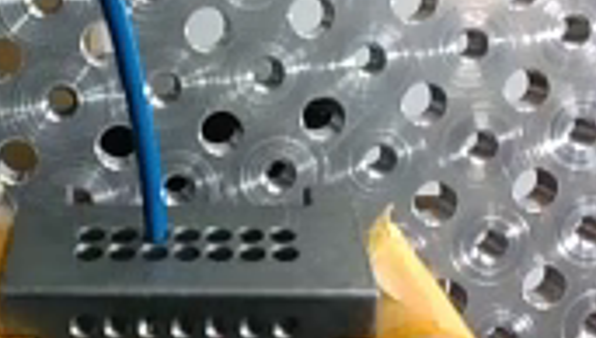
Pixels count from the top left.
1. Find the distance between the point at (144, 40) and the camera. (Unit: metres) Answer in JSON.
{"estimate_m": 0.196}
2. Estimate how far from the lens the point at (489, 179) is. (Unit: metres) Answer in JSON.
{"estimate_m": 0.214}
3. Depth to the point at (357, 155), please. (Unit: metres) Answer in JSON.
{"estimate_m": 0.208}
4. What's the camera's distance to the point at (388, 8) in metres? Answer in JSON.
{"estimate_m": 0.203}
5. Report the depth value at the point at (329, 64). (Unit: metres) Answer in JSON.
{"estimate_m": 0.203}
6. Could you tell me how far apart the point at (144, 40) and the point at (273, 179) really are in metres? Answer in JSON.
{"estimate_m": 0.038}
